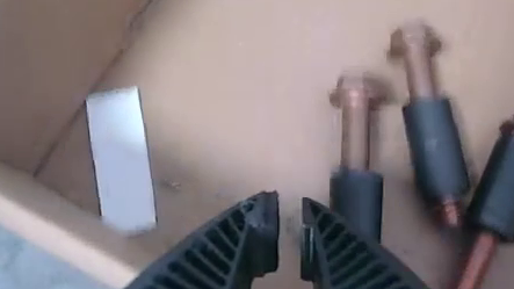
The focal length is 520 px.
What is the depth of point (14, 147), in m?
0.160
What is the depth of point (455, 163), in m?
0.178
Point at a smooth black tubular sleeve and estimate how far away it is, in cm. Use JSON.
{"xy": [435, 149], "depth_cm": 17.8}
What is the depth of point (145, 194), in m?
0.178
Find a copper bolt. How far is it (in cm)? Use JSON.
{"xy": [359, 93], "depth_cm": 19.0}
